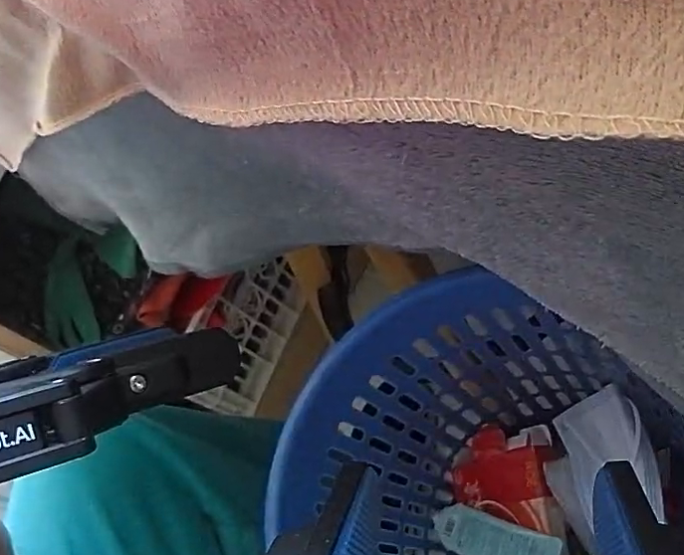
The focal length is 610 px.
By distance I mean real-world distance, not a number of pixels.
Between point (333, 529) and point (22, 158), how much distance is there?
373 millimetres

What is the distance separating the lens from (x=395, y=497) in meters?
0.403

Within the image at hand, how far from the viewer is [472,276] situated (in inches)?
12.01

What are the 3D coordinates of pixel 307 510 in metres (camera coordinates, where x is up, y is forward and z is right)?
(-0.133, 0.337, -0.024)

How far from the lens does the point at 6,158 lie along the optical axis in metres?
0.391

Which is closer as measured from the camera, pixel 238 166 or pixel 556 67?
pixel 556 67

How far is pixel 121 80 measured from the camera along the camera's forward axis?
18.4 centimetres

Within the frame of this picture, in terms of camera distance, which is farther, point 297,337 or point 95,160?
point 297,337

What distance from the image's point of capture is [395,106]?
0.311 feet

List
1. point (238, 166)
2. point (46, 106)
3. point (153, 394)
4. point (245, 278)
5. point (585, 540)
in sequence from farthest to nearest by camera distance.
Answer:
1. point (245, 278)
2. point (585, 540)
3. point (238, 166)
4. point (46, 106)
5. point (153, 394)

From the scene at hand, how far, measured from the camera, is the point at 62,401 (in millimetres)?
129

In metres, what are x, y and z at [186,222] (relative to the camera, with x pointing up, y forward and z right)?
(0.029, 0.316, -0.083)

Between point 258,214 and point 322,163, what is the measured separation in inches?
3.12

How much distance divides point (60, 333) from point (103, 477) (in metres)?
0.390

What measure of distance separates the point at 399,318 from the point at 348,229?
0.083 metres

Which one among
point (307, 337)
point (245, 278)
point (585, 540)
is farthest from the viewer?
point (307, 337)

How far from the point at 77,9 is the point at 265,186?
4.76 inches

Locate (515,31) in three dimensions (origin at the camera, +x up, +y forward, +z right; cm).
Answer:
(3.0, 6.8, 2.0)

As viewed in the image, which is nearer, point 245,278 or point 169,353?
point 169,353

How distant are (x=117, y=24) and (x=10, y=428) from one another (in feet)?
0.314

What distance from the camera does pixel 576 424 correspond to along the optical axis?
1.251 feet

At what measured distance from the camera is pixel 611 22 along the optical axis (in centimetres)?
5.8

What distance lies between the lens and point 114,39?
0.143 metres
